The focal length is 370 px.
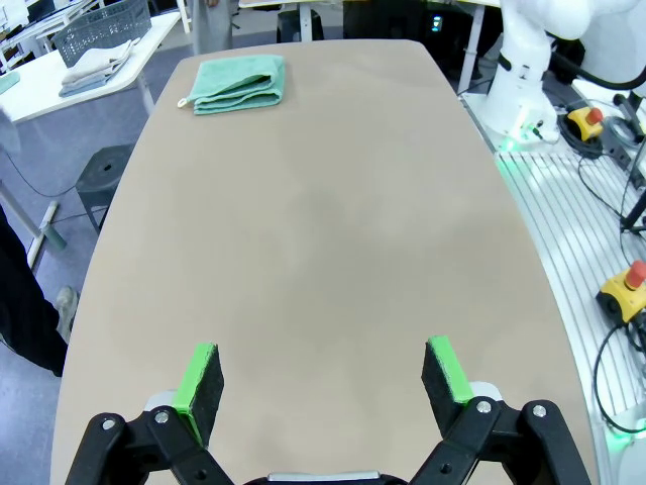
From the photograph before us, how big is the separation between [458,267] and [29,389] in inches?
67.99

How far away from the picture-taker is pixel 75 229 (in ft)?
5.448

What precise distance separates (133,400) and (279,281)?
0.696 feet

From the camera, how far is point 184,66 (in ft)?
2.482

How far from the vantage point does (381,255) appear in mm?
429

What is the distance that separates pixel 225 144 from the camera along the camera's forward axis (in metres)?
0.561

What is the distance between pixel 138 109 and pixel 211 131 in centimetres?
220.6

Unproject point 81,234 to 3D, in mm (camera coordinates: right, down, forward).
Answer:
(-1266, -77, 1638)

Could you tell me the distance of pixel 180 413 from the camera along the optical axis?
0.301 feet

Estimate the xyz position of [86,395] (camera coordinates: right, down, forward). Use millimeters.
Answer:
(-266, 165, 330)

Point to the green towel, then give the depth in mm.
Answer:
[239,83], 602 mm

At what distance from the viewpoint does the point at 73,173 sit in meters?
1.930

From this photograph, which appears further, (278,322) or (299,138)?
(299,138)

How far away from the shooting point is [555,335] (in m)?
0.355

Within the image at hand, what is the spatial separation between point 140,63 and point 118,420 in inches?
40.82

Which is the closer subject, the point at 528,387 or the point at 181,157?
the point at 528,387

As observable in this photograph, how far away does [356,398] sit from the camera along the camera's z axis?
333mm

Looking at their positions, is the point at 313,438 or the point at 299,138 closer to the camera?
the point at 313,438
